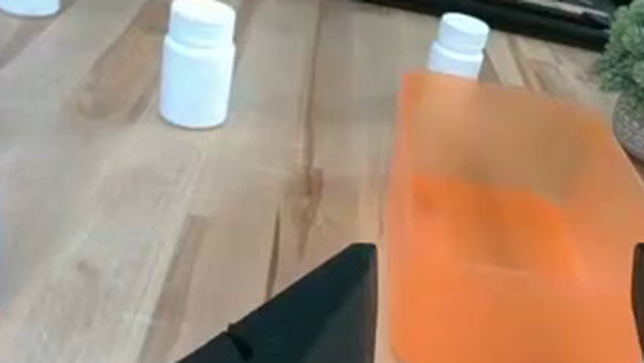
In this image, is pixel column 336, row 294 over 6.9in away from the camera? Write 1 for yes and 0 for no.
0

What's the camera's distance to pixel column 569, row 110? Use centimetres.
40.5

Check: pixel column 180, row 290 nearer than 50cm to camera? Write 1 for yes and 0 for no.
1

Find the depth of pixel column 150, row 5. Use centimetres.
60.1

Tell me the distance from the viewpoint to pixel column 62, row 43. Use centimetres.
51.3

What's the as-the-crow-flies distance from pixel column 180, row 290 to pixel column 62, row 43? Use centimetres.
26.1

